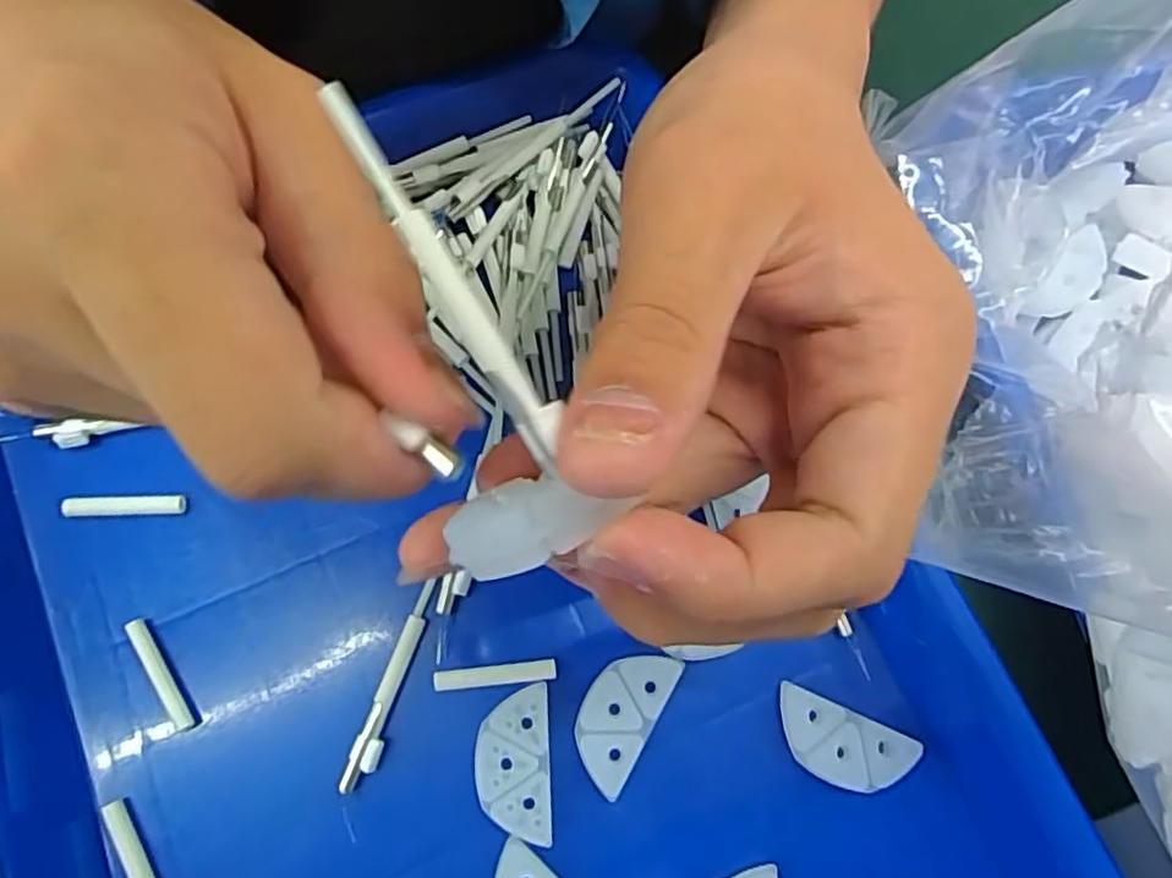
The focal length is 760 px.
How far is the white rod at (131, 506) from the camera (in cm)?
22.2
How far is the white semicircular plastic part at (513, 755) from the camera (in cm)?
20.3
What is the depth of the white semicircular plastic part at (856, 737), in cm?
20.7
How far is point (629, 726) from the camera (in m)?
0.205
